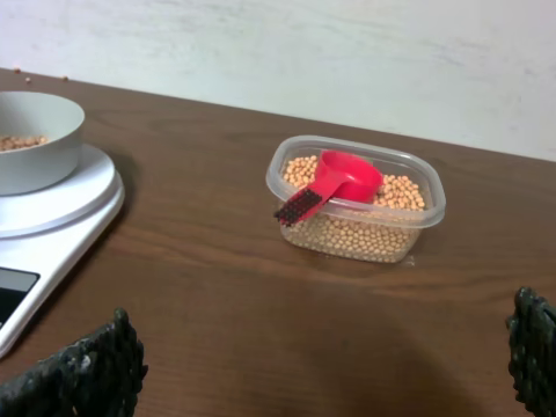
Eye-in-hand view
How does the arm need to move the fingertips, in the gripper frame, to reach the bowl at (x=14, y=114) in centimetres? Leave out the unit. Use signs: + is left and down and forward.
[28.4, -0.5, 28.0]
